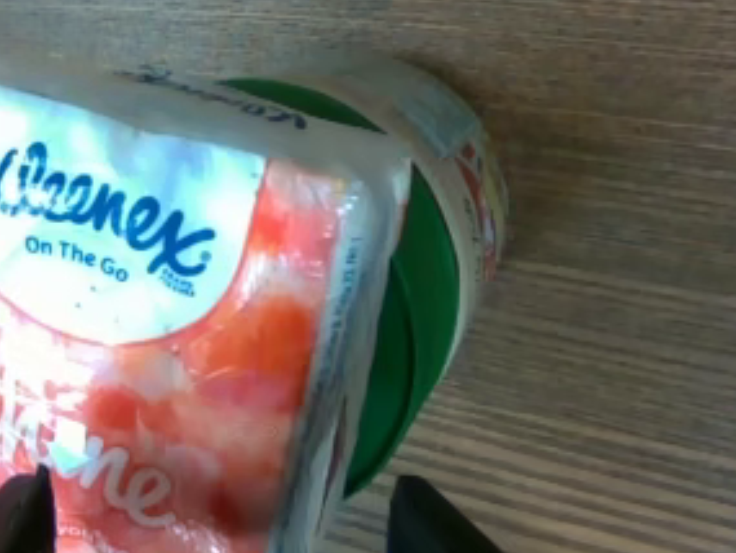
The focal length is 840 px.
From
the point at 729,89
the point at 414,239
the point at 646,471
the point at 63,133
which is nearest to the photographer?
the point at 63,133

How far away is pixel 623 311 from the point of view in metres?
0.190

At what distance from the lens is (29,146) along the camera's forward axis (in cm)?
8.6

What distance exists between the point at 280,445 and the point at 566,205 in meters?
0.112

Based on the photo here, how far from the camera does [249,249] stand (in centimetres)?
8.4

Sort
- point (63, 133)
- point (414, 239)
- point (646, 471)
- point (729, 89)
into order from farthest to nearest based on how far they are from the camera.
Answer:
point (646, 471) → point (729, 89) → point (414, 239) → point (63, 133)

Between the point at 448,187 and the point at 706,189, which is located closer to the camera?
the point at 448,187

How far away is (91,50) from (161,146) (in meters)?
0.138

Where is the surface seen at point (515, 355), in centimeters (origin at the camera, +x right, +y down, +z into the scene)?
(3.2, 1.7, 20.0)

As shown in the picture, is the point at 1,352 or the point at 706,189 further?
the point at 706,189

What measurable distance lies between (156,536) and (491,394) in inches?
4.68

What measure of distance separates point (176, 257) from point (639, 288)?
0.127 meters

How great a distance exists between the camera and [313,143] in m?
0.087

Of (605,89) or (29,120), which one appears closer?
(29,120)

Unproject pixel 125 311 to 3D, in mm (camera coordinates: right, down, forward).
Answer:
(-26, 4, 89)

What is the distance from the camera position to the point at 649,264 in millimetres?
185

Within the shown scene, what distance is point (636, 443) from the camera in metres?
0.199

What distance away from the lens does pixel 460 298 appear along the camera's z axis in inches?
5.27

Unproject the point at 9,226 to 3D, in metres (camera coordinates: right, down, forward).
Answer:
(-0.040, -0.005, 0.088)

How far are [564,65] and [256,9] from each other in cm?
6.9

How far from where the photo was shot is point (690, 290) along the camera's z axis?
185 mm

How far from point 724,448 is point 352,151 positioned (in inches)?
5.45

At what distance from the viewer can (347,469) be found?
0.360 ft
